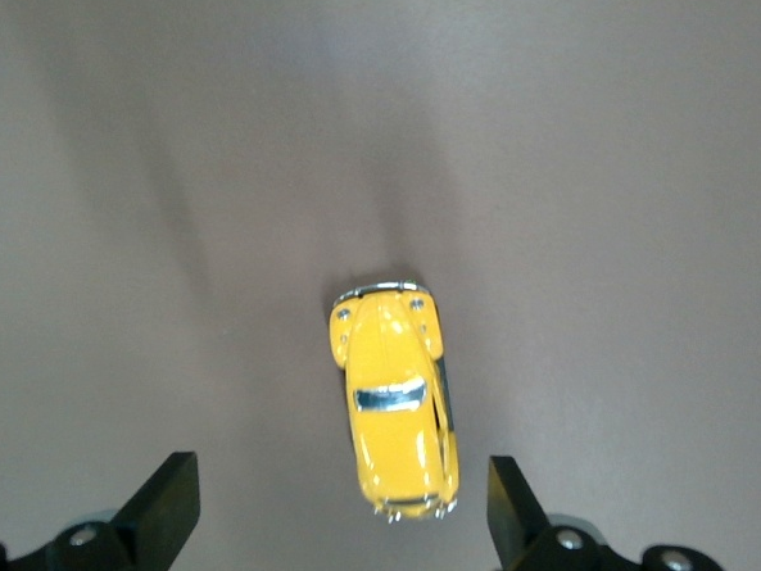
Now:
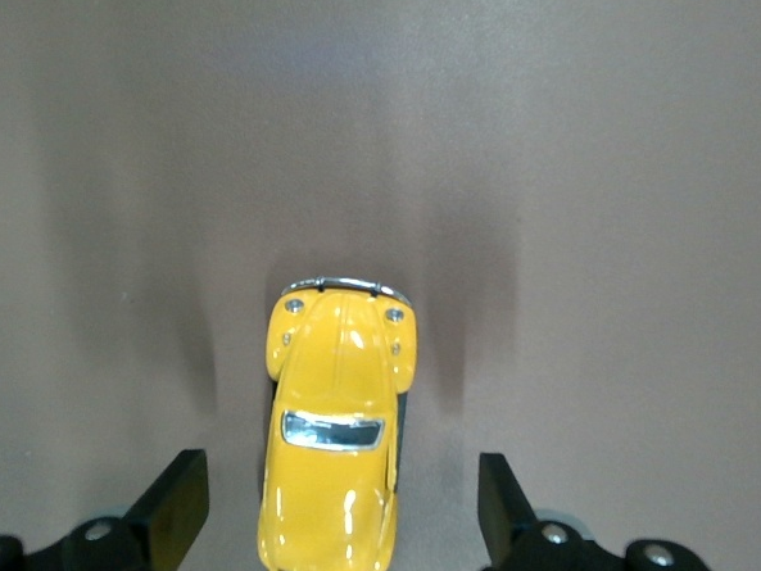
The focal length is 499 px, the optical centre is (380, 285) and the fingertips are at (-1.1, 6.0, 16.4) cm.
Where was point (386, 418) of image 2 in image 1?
[427, 380]
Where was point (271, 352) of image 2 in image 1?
[335, 350]
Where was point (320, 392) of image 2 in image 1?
[376, 371]
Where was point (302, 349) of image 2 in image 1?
[356, 343]
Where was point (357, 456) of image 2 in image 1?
[412, 411]
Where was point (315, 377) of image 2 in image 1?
[370, 361]
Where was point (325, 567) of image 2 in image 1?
[412, 490]
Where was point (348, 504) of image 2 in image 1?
[418, 445]
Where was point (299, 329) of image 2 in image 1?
[351, 329]
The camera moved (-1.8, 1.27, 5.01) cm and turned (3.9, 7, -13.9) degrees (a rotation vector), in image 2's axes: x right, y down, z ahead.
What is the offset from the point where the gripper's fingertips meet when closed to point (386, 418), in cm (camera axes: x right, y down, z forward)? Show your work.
Match in image 1: (427, 380)
Lens distortion: small
Without the rotation = (427, 380) rotated by (-3.9, -7, 13.9) degrees = (338, 417)
Shift in x = 338 - 386 = -48 px
Pixels from centre = 338 - 380 = -42 px
Depth = (focal length · move right - pixels from centre · move ahead) / shift = (499 · (-1.8) - (-42) · 5.01) / (-48) = (-898.2 - (-210.42)) / (-48) = -687.78 / (-48) = 14.3 cm
Right of the camera = (x - centre x) · depth / focal length = (386 - 380) · 14.3 / 499 = 0.2 cm
Down from the camera = (y - centre y) · depth / focal length = (418 - 285) · 14.3 / 499 = 3.8 cm
From the fingertips = (right, down, depth) - fingertips = (0.2, 3.8, 14.3) - (-1.1, 6.0, 16.4) = (1.3, -2.2, -2.1) cm
Between the fingers? no
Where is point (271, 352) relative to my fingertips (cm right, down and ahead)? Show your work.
Match in image 1: (335, 350)
Lens distortion: small
Without the rotation = (335, 350) rotated by (-3.9, -7, 13.9) degrees = (253, 366)
Shift in x = 253 - 271 = -18 px
Pixels from centre = 253 - 380 = -127 px
Depth = (focal length · move right - pixels from centre · move ahead) / shift = (499 · (-1.8) - (-127) · 5.01) / (-18) = (-898.2 - (-636.27)) / (-18) = -261.93 / (-18) = 14.6 cm
Right of the camera = (x - centre x) · depth / focal length = (271 - 380) · 14.6 / 499 = -3.2 cm
Down from the camera = (y - centre y) · depth / focal length = (352 - 285) · 14.6 / 499 = 2.0 cm
From the fingertips = (right, down, depth) - fingertips = (-3.2, 2.0, 14.6) - (-1.1, 6.0, 16.4) = (-2.1, -4.0, -1.8) cm
Between the fingers? no
